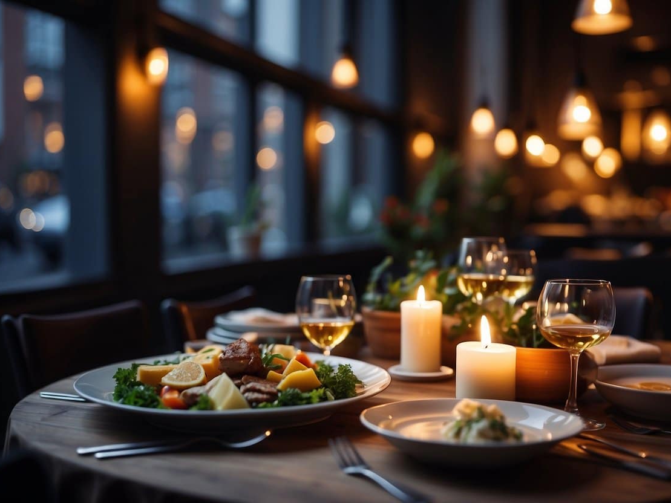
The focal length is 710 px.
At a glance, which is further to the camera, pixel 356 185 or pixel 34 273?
pixel 356 185

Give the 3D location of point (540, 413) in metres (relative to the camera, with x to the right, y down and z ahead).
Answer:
(0.31, 0.25, 1.09)

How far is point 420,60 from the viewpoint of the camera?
8.43 metres

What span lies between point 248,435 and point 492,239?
84 centimetres

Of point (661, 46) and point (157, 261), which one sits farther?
point (661, 46)

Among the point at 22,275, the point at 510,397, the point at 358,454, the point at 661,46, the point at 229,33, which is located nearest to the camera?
the point at 358,454

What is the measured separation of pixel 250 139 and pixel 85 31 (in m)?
1.79

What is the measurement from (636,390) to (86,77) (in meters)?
3.01

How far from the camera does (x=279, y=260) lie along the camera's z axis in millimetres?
5111

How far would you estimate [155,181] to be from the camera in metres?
3.77

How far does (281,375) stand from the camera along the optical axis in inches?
47.3

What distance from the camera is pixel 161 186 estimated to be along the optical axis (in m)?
3.83

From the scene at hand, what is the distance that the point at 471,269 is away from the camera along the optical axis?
5.51 ft

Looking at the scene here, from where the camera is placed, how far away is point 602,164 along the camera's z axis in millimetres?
10241

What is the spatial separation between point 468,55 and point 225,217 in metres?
6.44

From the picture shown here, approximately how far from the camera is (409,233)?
5.73 metres

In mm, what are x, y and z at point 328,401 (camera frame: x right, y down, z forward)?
(-10, 234, 1114)

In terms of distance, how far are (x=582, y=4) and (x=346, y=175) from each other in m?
4.71

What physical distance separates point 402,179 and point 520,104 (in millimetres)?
1526

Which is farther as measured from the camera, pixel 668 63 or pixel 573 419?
pixel 668 63

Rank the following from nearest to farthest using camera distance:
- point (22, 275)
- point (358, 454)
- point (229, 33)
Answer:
point (358, 454)
point (22, 275)
point (229, 33)

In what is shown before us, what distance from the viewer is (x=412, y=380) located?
1.47 m

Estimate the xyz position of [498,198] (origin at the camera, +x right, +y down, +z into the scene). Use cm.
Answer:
(186, -60, 814)
